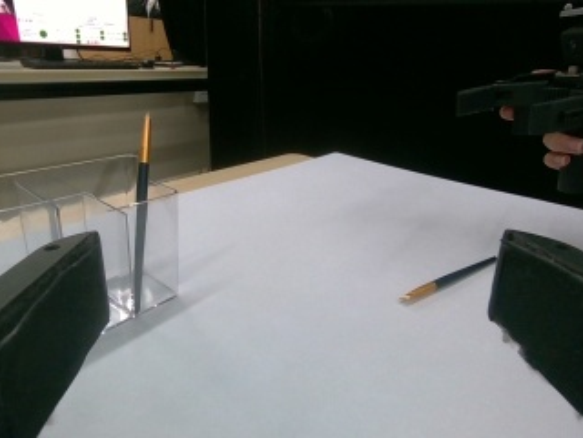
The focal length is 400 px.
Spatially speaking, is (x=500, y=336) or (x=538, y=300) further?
(x=500, y=336)

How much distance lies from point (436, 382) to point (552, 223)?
1.220 ft

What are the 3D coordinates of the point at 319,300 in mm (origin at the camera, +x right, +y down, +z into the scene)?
(22, 65, 319)

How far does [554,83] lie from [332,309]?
29.2 centimetres

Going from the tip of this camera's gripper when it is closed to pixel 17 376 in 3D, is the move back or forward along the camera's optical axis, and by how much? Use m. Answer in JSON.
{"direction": "back", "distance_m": 0.059}

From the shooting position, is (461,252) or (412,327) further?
(461,252)

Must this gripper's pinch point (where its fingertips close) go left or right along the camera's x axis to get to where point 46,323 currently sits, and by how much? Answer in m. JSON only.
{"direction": "left", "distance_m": 0.040}

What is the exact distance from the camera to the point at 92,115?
1504 mm

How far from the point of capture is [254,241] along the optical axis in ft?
1.32

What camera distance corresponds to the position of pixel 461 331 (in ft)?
0.99

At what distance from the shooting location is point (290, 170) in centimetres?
65.4

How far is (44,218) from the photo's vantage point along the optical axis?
0.20 metres

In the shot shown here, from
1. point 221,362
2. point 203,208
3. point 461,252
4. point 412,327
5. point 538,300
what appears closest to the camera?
point 538,300

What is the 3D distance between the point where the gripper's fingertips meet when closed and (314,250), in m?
0.29

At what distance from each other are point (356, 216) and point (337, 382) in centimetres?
27.6

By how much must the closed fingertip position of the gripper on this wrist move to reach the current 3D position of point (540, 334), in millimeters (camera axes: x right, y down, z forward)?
(48, 15, -34)

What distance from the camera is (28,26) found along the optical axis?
1.45 m

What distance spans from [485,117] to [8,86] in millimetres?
1293

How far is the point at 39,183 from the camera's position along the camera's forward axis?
0.808 feet

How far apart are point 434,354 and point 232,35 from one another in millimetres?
1438

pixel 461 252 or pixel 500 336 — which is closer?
pixel 500 336

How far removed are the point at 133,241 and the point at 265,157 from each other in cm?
148.7

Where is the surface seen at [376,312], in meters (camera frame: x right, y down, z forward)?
(0.065, 0.073, 0.312)

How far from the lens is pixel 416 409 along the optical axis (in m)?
0.23

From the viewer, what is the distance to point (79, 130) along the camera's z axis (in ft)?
4.84

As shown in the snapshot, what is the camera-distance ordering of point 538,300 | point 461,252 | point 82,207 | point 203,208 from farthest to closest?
point 203,208 > point 461,252 > point 82,207 > point 538,300

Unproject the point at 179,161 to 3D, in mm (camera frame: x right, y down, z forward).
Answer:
(-569, -291, 1962)
